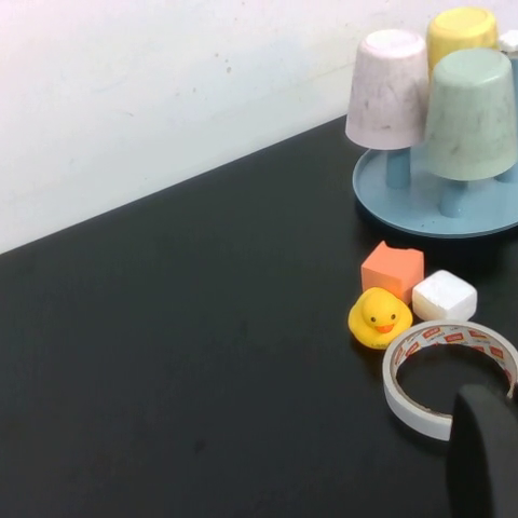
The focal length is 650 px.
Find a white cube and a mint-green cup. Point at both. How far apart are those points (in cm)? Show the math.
White cube: at (442, 297), depth ~ 50.6 cm
Mint-green cup: at (472, 140), depth ~ 52.9 cm
Offset in the image plane ~ 12.8 cm
Depth offset = 52.9 - 50.6 = 2.3 cm
Straight-line distance = sqrt(offset in the image plane**2 + depth offset**2) = sqrt(12.8**2 + 2.3**2) = 13.0 cm
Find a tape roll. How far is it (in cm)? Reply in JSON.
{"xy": [431, 423], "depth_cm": 44.0}
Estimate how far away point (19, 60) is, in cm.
61.4
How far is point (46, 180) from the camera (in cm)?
68.6
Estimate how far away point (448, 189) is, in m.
0.606
